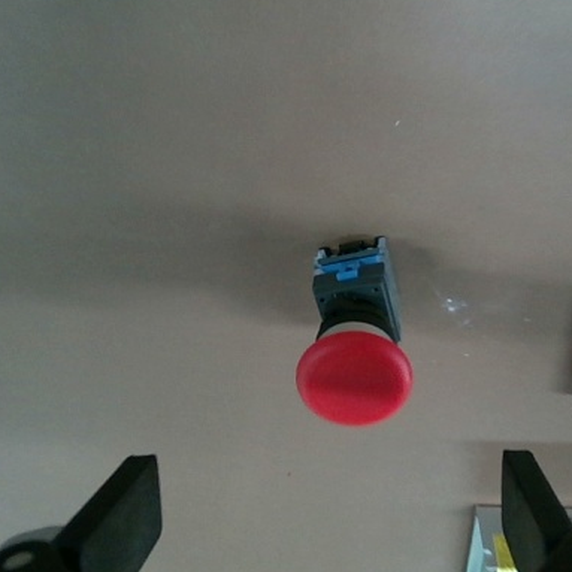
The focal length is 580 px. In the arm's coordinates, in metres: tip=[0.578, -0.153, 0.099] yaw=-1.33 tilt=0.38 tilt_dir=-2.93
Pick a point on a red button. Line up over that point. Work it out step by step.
Red button: at (354, 375)
Where the gripper would land: (340, 391)
Error right in the picture ≈ 0.006 m
Error up in the picture ≈ 0.007 m
Picture right, in the arm's axes = (cos(yaw), sin(yaw)) = (cos(-1.33), sin(-1.33)) = (0.238, -0.971)
Picture up, in the arm's axes = (-sin(yaw), cos(yaw)) = (0.971, 0.238)
Move = error right × picture right + error up × picture up = 0.006 × (0.238, -0.971) + 0.007 × (0.971, 0.238) = (0.008, -0.004) m
New position = tip + move = (0.578, -0.153) + (0.008, -0.004) = (0.586, -0.157) m
Distance to move = √(0.008² + (-0.004)²) = 0.009 m
Lined up to begin with (within 0.02 m)? 0.009 < 0.02, so yes
